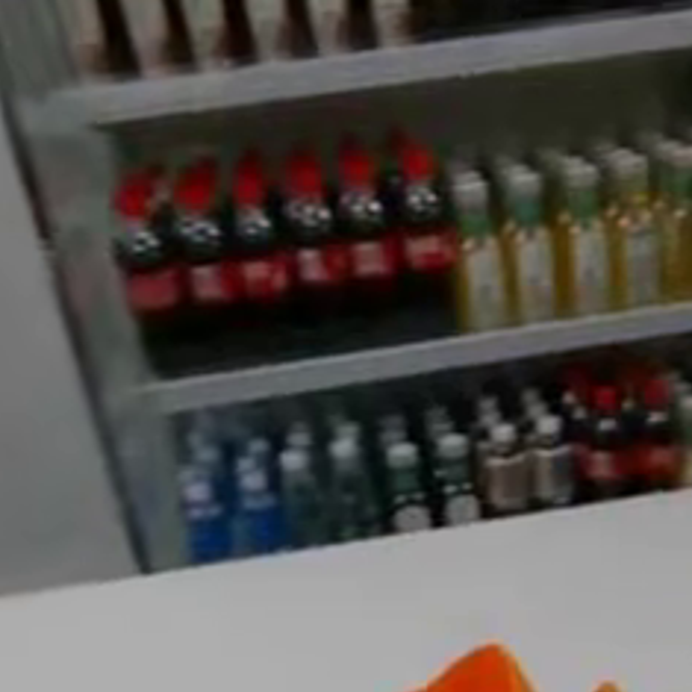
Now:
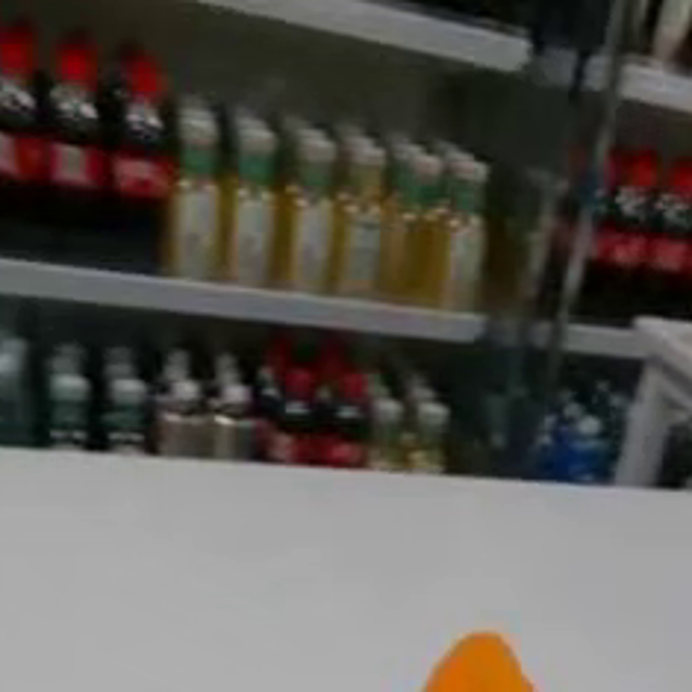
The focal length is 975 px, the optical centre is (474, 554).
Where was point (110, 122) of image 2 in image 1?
[393, 209]
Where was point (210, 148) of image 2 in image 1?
[483, 205]
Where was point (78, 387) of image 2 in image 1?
[408, 453]
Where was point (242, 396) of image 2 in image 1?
[554, 425]
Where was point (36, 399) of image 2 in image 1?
[376, 473]
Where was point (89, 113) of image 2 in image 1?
[376, 208]
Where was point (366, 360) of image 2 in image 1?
[663, 362]
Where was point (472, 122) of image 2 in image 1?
out of view
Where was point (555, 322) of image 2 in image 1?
out of view
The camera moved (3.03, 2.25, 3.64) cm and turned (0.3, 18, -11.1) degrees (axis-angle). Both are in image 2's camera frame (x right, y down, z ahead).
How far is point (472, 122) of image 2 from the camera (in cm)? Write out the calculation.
Same point in image 1: out of view, so can't triangulate
Depth by eye ≈ 140.7 cm
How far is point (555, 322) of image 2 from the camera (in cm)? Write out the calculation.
Same point in image 1: out of view, so can't triangulate
Depth by eye ≈ 132.4 cm
